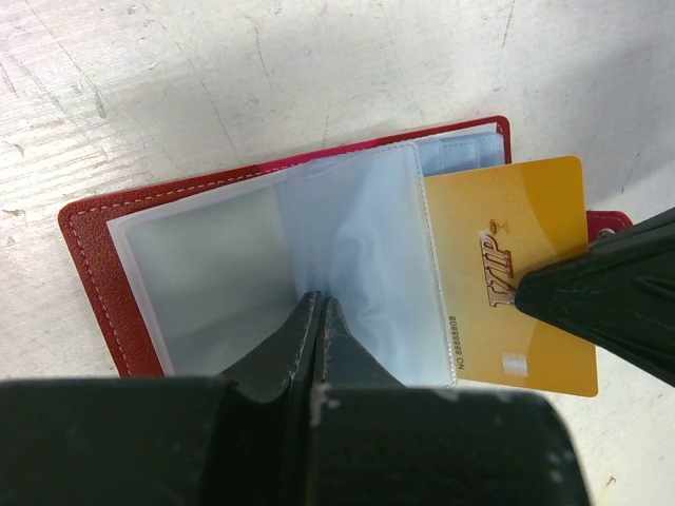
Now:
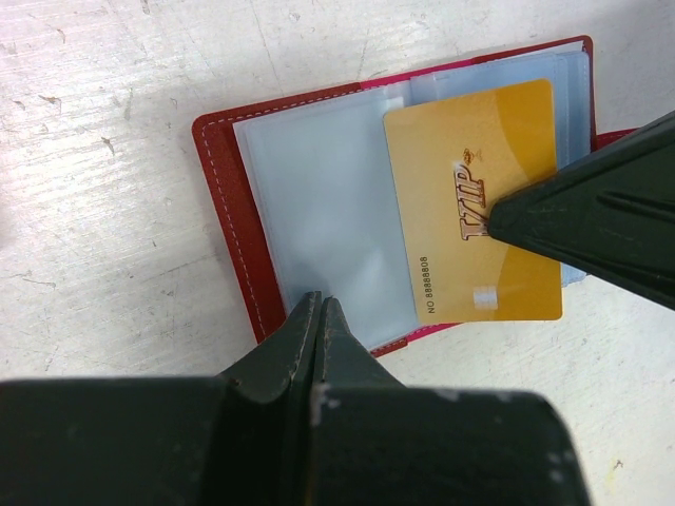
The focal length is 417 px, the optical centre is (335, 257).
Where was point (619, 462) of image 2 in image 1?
[612, 478]
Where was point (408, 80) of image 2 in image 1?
[373, 149]
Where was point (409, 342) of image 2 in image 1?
hidden
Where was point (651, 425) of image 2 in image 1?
[641, 440]
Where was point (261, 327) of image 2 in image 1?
hidden
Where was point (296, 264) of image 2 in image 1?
hidden
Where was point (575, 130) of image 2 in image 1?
hidden
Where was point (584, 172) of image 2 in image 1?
moved
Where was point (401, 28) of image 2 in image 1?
[362, 99]
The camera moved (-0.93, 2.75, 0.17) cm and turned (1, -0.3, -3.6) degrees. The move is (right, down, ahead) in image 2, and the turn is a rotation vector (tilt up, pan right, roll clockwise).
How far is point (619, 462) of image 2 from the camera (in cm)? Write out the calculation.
Match in image 1: (612, 478)
Lens distortion: small
Without the rotation = (612, 478) rotated by (-1, 0.3, 3.6) degrees = (603, 506)
Shift in y = 506 − 462 = 44 px
Pixels from centre = 506 − 257 = 249 px
Depth = (focal length × move down − pixels from centre × move ahead) / shift = (417 × 2.75 − 249 × 0.17) / 44 = (1146.75 − 42.33) / 44 = 1104.42 / 44 = 25.1 cm
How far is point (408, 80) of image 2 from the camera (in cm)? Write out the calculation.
Match in image 1: (373, 149)
Lens distortion: small
Without the rotation = (373, 149) rotated by (-1, 0.3, 3.6) degrees = (381, 159)
Shift in y = 159 − 80 = 79 px
Pixels from centre = 159 − 257 = -98 px
Depth = (focal length × move down − pixels from centre × move ahead) / shift = (417 × 2.75 − (-98) × 0.17) / 79 = (1146.75 − (-16.66)) / 79 = 1163.41 / 79 = 14.7 cm
